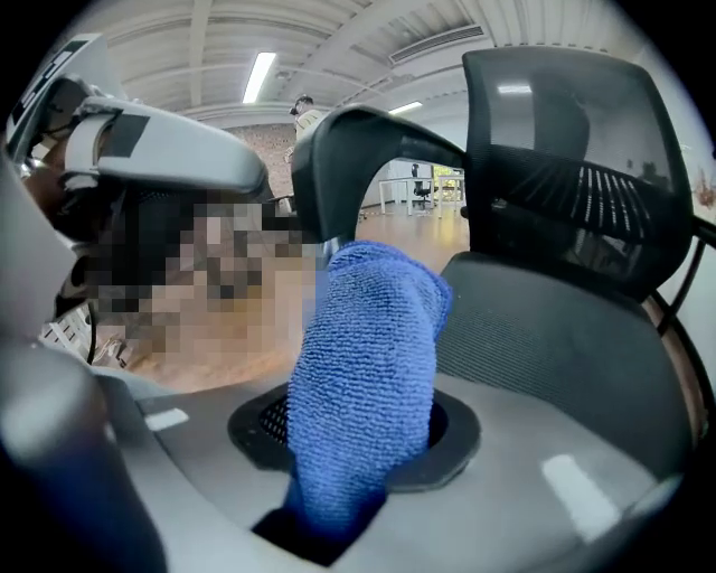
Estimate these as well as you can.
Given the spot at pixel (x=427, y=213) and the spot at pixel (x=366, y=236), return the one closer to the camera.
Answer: The spot at pixel (x=366, y=236)
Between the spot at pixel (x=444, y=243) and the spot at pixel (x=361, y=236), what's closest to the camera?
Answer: The spot at pixel (x=444, y=243)
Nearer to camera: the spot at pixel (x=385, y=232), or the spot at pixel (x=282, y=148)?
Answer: The spot at pixel (x=385, y=232)
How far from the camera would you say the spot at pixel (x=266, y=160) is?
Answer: Approximately 9 feet
